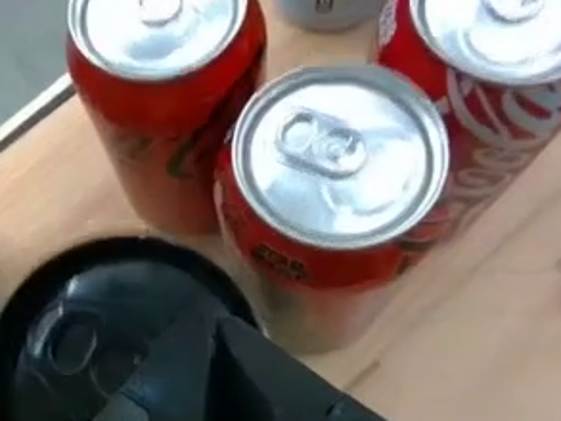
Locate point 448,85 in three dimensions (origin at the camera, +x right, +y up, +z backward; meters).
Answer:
(0.043, 0.033, -0.178)

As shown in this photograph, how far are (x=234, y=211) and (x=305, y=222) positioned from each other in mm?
20

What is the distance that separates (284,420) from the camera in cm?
6.9

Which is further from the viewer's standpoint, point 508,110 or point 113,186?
point 113,186

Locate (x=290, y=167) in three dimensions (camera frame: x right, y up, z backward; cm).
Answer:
(0.2, 1.1, -16.1)

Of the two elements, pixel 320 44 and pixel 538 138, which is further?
pixel 320 44

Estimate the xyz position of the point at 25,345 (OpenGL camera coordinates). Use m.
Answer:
(-0.049, -0.026, -0.113)

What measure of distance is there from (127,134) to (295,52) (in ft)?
0.50

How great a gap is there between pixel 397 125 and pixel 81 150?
0.18 metres

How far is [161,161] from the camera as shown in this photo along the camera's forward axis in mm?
204

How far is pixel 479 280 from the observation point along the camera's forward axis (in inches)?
12.88

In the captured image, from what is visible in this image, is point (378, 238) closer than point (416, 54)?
Yes

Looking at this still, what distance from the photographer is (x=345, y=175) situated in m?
0.16

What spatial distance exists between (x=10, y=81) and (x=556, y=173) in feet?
4.21

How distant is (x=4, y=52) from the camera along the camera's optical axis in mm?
1353

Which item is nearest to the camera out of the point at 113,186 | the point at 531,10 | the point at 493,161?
the point at 531,10

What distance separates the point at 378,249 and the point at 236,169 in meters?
0.04

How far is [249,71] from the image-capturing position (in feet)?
0.62

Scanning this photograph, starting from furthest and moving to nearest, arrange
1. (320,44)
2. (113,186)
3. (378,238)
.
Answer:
(320,44), (113,186), (378,238)

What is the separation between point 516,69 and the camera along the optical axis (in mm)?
174

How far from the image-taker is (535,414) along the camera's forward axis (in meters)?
0.30

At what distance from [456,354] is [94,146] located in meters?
0.20

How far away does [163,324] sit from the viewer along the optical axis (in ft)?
0.38
